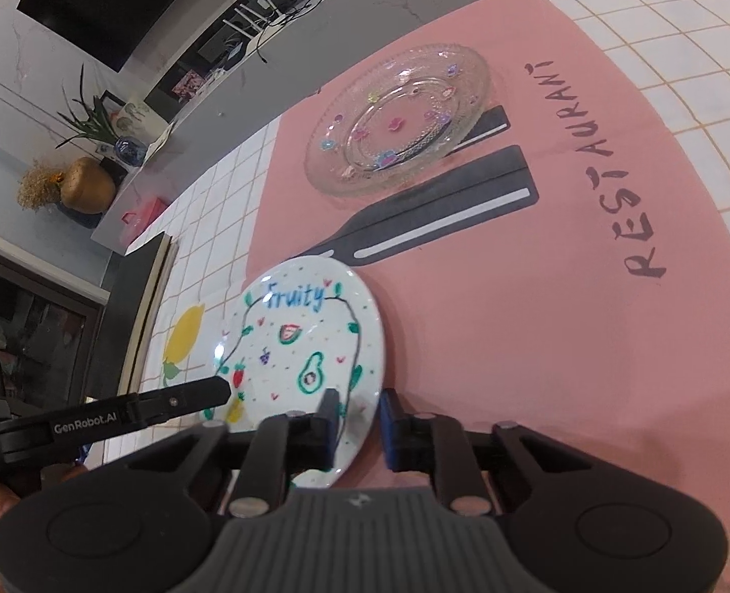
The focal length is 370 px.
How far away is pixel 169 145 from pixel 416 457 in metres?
1.704

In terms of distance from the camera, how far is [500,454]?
79mm

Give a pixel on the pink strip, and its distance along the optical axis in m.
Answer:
[518, 347], 0.141 m

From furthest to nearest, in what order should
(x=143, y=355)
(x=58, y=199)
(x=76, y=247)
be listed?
(x=76, y=247), (x=58, y=199), (x=143, y=355)

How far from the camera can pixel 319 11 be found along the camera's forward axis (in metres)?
0.966

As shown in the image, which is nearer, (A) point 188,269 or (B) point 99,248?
(A) point 188,269

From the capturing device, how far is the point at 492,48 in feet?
0.716

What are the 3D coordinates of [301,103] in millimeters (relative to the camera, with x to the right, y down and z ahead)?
(-65, -201, 355)

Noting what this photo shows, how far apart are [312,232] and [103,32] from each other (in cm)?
160.3

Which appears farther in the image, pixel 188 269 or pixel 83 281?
pixel 83 281

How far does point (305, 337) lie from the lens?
186mm

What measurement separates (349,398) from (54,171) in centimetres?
243.2

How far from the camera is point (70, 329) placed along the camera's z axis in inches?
82.35

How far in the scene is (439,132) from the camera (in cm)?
21.3

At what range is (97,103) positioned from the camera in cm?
127.6

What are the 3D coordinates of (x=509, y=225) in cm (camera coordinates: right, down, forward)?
(6.6, -3.3, 16.3)

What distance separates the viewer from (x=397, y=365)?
0.167 metres

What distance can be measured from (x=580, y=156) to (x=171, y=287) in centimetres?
38.3
